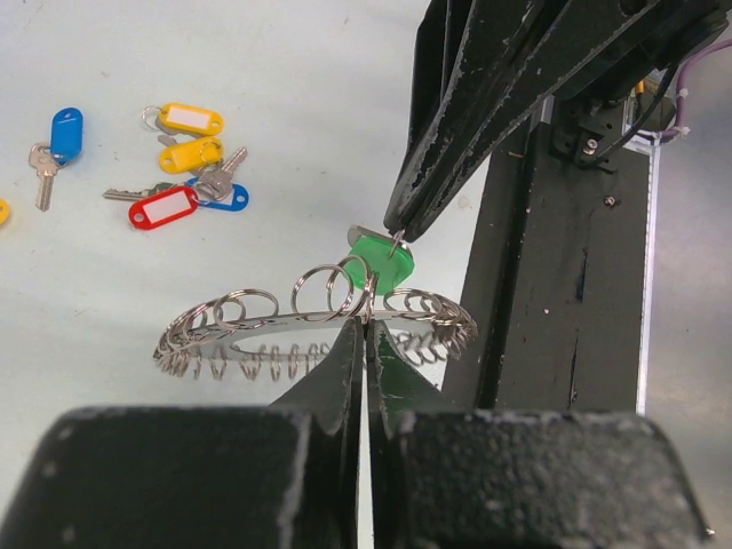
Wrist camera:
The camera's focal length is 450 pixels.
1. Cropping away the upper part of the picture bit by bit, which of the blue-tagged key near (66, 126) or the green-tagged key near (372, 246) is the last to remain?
the green-tagged key
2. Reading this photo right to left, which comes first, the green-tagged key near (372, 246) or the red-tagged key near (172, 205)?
the green-tagged key
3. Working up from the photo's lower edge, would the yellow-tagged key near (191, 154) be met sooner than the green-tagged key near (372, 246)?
no
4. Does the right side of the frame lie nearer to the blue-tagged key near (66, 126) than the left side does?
no
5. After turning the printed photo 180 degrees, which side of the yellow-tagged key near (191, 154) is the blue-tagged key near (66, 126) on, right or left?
right
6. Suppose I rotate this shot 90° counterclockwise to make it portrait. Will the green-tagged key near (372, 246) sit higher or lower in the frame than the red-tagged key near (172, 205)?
higher
